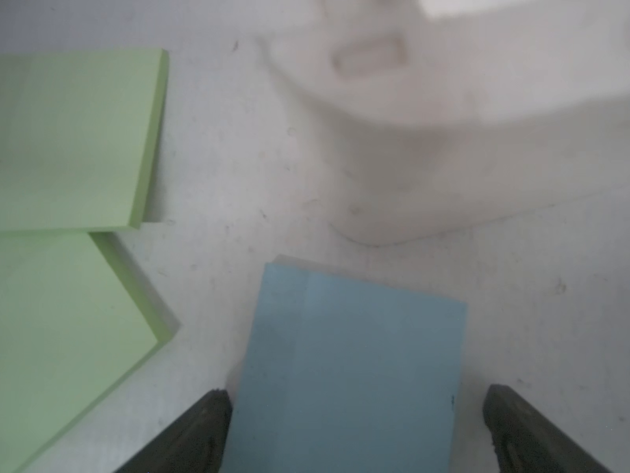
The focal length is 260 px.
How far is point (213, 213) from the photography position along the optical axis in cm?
10.8

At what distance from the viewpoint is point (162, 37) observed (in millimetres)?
121

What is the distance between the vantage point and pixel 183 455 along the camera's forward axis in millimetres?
74

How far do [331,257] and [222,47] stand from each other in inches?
3.81

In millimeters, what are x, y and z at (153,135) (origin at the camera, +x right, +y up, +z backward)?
(-65, 38, -113)

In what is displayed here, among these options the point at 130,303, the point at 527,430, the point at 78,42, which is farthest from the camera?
the point at 78,42

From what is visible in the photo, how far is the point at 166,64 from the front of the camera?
0.392ft

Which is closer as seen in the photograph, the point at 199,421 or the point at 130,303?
the point at 199,421

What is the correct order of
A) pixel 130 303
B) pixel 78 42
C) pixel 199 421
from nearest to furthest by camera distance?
1. pixel 199 421
2. pixel 130 303
3. pixel 78 42

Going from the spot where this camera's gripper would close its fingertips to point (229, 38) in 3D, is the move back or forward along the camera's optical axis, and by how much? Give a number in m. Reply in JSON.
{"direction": "forward", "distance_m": 0.026}

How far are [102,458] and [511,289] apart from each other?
16.0 centimetres

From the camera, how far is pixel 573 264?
9.5 centimetres

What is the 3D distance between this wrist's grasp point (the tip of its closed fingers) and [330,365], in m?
0.012

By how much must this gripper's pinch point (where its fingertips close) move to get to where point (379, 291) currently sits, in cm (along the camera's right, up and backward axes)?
(1.3, 3.4, -0.3)

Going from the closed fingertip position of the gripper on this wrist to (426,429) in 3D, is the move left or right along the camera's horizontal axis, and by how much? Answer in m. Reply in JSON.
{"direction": "right", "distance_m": 0.027}

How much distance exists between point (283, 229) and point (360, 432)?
7.3cm

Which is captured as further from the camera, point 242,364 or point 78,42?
point 78,42

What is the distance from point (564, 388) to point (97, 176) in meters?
0.192

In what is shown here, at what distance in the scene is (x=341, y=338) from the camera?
94 mm

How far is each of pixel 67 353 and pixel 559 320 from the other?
183mm

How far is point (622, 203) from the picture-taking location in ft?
0.316

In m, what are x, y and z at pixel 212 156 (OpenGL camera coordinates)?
(-0.041, 0.030, -0.111)

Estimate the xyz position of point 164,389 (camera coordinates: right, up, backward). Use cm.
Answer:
(-5.5, -5.3, -9.9)

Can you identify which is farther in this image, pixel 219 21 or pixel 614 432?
pixel 219 21

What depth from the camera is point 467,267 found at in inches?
3.83

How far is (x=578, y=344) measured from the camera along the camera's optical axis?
9.0 cm

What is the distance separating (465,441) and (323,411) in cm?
5.1
